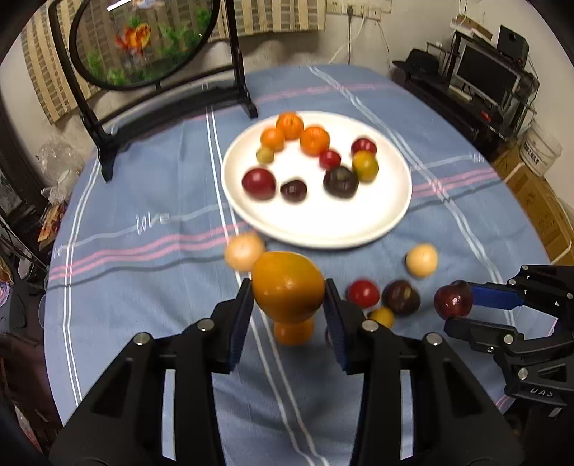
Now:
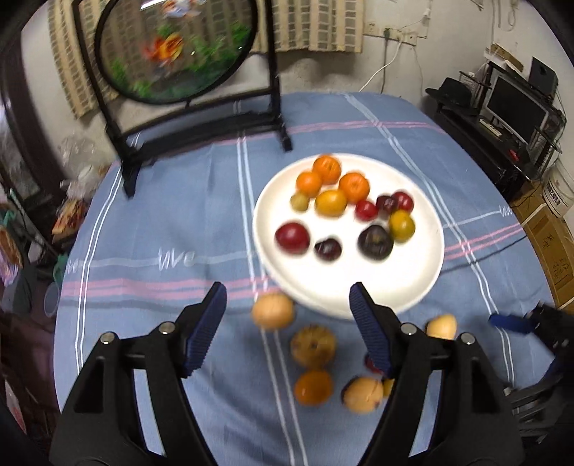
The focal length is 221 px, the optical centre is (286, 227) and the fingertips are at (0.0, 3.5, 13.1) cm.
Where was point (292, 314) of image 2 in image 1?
[264, 252]
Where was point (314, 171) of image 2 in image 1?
[276, 127]
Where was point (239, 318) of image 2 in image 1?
[214, 264]
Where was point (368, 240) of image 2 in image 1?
[333, 178]
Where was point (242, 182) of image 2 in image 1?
[212, 148]
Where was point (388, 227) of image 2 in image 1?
[351, 166]
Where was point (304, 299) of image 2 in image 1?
[274, 233]
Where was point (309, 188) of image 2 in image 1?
[273, 142]
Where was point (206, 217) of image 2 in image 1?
[179, 181]
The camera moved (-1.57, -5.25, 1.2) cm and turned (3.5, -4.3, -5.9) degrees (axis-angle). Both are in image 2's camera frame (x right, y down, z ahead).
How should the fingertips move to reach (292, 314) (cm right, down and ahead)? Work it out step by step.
Match in image 1: (264, 252)
Lens distortion: too large to triangulate
Depth by eye ≈ 21.8 cm
Right of the camera ≈ 0.6 cm
Down from the camera ≈ 9.2 cm
From the fingertips = (right, down, depth) - fingertips = (0.6, 9.2, 21.8) - (0.0, 3.5, 13.1) = (0.6, 5.7, 8.7) cm
Would the fingertips close on that exact spot? no
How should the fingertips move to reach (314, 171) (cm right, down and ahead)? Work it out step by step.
Match in image 1: (276, 127)
Lens distortion: too large to triangulate
Depth by eye ≈ 30.5 cm
Right of the camera ≈ 3.9 cm
Down from the camera ≈ -7.9 cm
From the fingertips = (right, down, depth) - fingertips = (3.9, -7.9, 30.5) - (0.0, 3.5, 13.1) = (3.9, -11.4, 17.4) cm
Would the fingertips close on that exact spot? no
